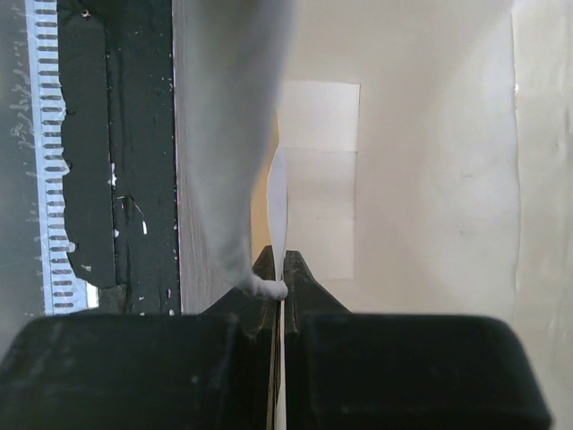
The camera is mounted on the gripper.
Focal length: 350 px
Query: is pixel (x=361, y=46) closer than 60 cm to the camera
Result: yep
Query: What is the depth value of pixel (x=19, y=89)? Reply in plain English.
Result: That's 32.0 cm.
Query: For this image, determine the depth of pixel (x=501, y=207). Reply in plain English.
Result: About 39.1 cm from the camera.
Query: depth from camera for pixel (x=348, y=271)
Reply in plain English.
Result: 37.7 cm.
Query: Give an estimate of the distance between pixel (x=526, y=232) and pixel (x=455, y=88). Reply in plain English.
Result: 18.2 cm
Query: Okay, pixel (x=526, y=232) versus pixel (x=4, y=333): which one's closer to the camera? Reply in plain English.
Result: Pixel (x=4, y=333) is nearer the lens.
